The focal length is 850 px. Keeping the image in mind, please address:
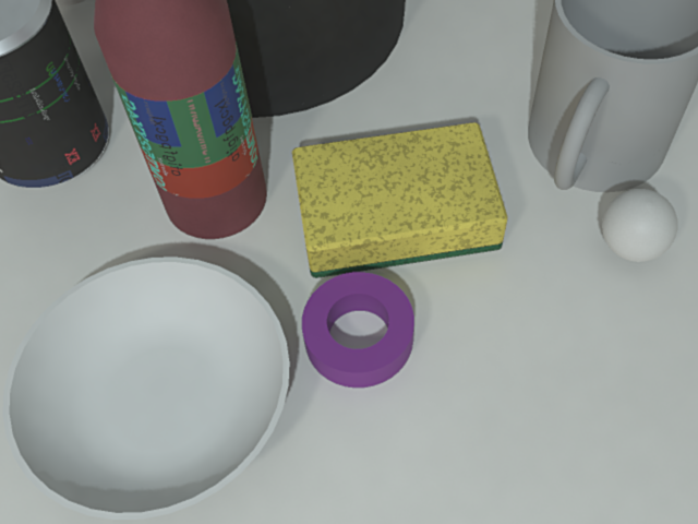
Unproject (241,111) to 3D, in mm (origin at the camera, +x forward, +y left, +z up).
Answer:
(425, 53, 75)

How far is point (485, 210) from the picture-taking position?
0.452 metres

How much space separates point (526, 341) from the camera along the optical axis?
444 mm

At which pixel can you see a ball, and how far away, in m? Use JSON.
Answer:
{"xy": [639, 225], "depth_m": 0.437}

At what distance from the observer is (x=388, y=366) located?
0.422 m

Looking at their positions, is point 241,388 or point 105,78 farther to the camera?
point 105,78

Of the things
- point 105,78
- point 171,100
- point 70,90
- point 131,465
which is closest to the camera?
point 171,100

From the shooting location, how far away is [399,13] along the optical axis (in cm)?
54.6

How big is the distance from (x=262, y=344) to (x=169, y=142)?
0.109m

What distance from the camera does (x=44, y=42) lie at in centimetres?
43.7

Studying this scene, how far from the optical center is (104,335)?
1.466 ft

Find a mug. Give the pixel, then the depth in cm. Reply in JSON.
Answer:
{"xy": [618, 85], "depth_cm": 41.9}

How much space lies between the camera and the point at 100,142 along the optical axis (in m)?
0.514

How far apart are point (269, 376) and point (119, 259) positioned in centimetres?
12.4

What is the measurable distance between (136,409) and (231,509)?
7.1 centimetres

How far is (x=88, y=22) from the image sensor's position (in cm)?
58.5

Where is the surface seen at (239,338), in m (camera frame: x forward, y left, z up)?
(0.440, 0.056, -0.040)

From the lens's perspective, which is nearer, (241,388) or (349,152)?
(241,388)

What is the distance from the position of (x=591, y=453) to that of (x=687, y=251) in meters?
0.136

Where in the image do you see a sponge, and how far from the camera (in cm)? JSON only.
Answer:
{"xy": [398, 200], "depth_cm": 45.8}
